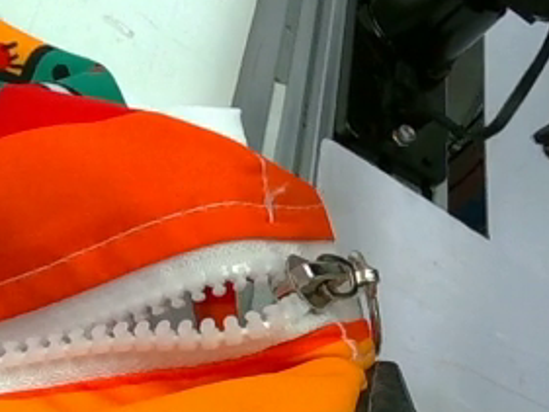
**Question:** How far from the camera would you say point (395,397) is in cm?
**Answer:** 11.6cm.

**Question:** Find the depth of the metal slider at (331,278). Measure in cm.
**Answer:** 13.6cm.

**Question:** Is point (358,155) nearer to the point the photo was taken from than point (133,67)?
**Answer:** No.

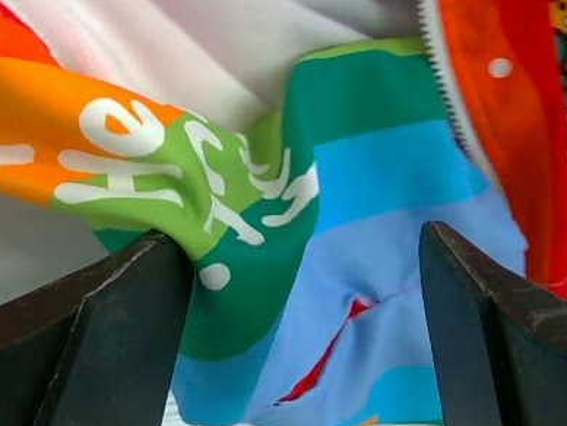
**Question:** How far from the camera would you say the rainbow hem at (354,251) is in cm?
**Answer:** 24.2cm.

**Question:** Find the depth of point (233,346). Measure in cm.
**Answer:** 16.5cm.

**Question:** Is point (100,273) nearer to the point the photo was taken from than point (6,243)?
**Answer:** Yes.

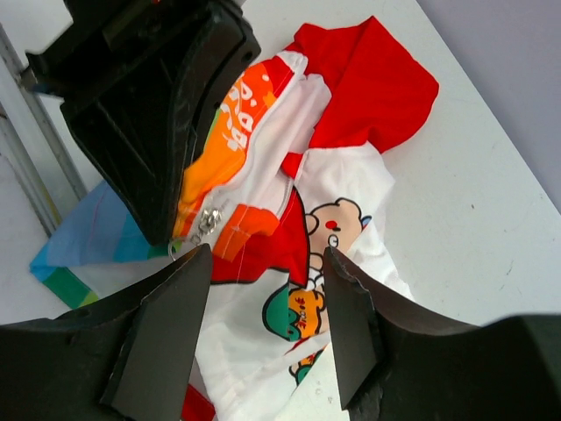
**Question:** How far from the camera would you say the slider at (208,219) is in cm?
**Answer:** 20.0cm.

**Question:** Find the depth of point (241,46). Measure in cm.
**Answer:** 17.0cm.

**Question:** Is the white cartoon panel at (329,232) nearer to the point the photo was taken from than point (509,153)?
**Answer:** Yes.

